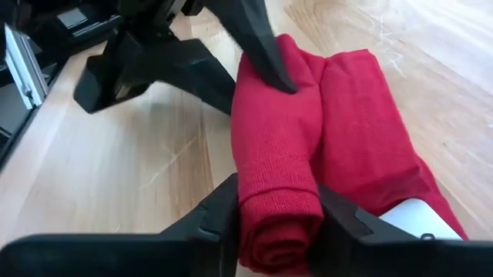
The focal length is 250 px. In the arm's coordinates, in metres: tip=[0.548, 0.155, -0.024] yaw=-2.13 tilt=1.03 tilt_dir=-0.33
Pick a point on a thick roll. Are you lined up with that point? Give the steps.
Thick roll: pixel (278, 146)
Going straight down, the gripper lands at: (271, 181)
Gap right in the image: about 0.010 m
Gap up in the image: about -0.002 m
Image right, in the arm's axes = (cos(yaw), sin(yaw)) = (cos(-2.13), sin(-2.13)) = (-0.531, -0.848)
Image up, in the arm's axes = (-sin(yaw), cos(yaw)) = (0.848, -0.531)
Move = gap right * image right + gap up * image up = 0.010 * (-0.531, -0.848) + (-0.002) * (0.848, -0.531) = (-0.007, -0.007) m
Target = tip + move = (0.548, 0.155) + (-0.007, -0.007) = (0.541, 0.148) m
Distance to move = sqrt((-0.007)^2 + (-0.007)^2) = 0.010 m
Lined up (within 0.02 m)? 0.010 < 0.02, so yes
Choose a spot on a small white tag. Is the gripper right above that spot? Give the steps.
Small white tag: pixel (420, 220)
Going straight down, the gripper lands at: (271, 181)
Gap right in the image: about 0.048 m
Gap up in the image: about -0.024 m
Image right, in the arm's axes = (cos(yaw), sin(yaw)) = (cos(-2.13), sin(-2.13)) = (-0.531, -0.848)
Image up, in the arm's axes = (-sin(yaw), cos(yaw)) = (0.848, -0.531)
Move = gap right * image right + gap up * image up = 0.048 * (-0.531, -0.848) + (-0.024) * (0.848, -0.531) = (-0.046, -0.028) m
Target = tip + move = (0.548, 0.155) + (-0.046, -0.028) = (0.502, 0.127) m
Distance to move = sqrt((-0.046)^2 + (-0.028)^2) = 0.054 m
Lined up (within 0.02 m)? 0.054 >= 0.02, so no
